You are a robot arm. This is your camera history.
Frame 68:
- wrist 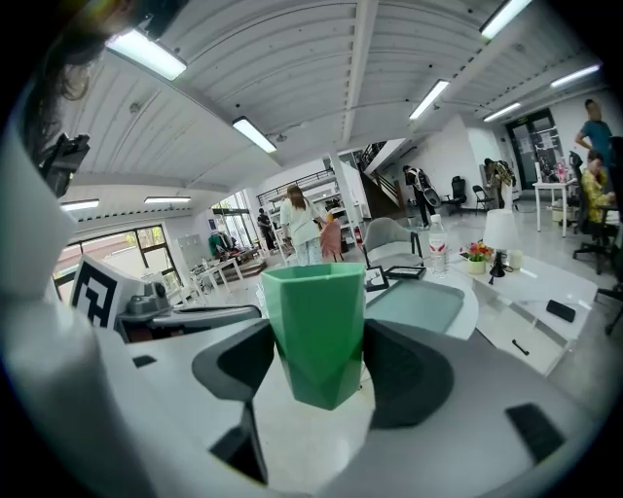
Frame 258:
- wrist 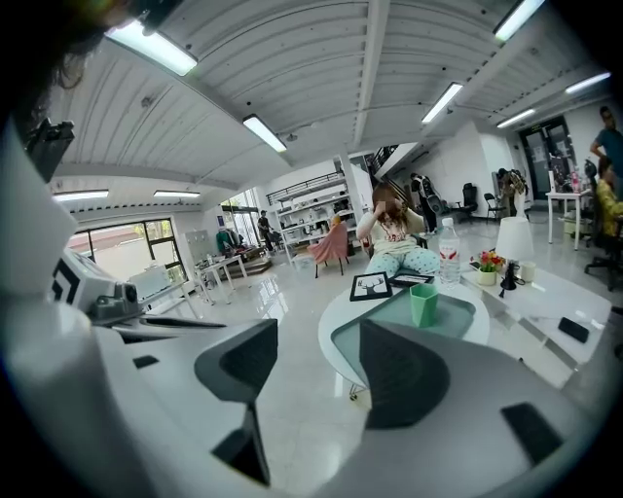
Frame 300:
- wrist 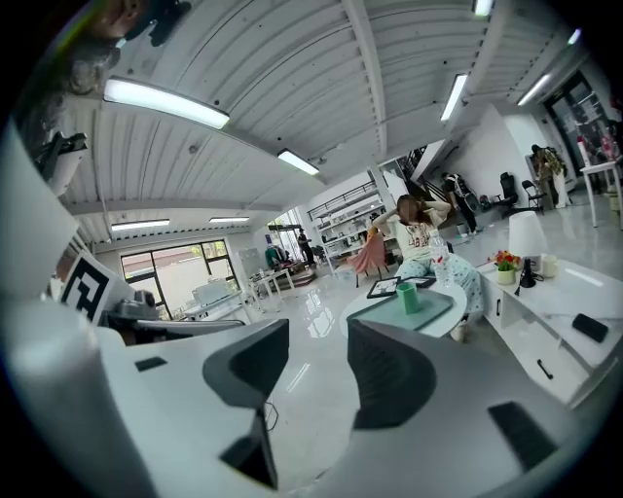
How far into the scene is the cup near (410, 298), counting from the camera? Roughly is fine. 404 millimetres.
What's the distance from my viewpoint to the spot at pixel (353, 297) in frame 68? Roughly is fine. 66 millimetres.
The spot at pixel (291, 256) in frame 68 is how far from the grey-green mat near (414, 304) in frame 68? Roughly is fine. 3428 millimetres.
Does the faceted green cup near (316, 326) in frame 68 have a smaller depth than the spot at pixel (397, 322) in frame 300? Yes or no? Yes.
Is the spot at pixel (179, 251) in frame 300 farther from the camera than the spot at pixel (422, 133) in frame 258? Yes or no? Yes.
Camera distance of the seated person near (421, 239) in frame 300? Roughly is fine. 1073 millimetres.
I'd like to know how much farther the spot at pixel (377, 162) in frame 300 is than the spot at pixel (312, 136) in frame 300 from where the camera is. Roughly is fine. 1290 millimetres.
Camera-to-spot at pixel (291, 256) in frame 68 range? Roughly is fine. 3680 millimetres.
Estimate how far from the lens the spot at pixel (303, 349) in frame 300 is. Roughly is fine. 1425 millimetres.
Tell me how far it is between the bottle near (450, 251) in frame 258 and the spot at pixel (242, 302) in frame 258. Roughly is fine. 2727 millimetres.
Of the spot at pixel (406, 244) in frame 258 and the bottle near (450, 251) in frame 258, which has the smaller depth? The bottle near (450, 251) in frame 258.
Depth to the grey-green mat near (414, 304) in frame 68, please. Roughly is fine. 377 millimetres.
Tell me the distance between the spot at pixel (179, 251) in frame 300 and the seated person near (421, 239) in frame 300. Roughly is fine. 5396 millimetres.
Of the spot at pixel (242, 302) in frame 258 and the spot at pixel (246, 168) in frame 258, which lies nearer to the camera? The spot at pixel (242, 302) in frame 258.
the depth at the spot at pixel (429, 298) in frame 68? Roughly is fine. 372 millimetres.
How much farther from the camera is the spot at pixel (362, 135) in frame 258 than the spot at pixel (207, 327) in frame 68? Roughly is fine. 2911 millimetres.
